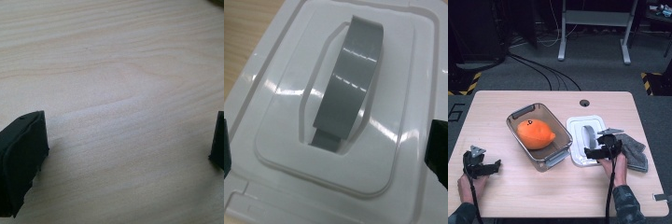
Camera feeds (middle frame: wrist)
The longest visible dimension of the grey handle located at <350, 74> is 9.9 centimetres.
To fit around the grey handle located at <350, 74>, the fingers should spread 2.4 centimetres.
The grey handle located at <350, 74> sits 12.8 centimetres from the camera.
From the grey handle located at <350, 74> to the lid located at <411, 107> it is 6.8 centimetres.
